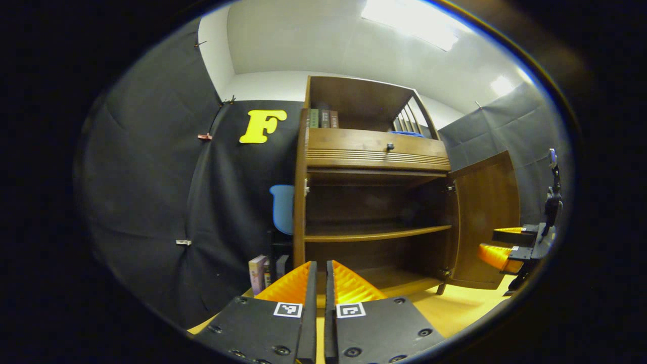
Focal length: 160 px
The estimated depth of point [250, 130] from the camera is 924 millimeters.
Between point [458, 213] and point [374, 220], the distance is 411 millimeters.
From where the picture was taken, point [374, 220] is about 751 millimeters away.
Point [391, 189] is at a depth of 784 millimeters.
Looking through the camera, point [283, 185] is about 872 millimeters away.
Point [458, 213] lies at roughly 426 millimeters from the camera.
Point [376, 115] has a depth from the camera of 939 millimeters.
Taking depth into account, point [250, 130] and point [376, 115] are 833 millimeters apart.
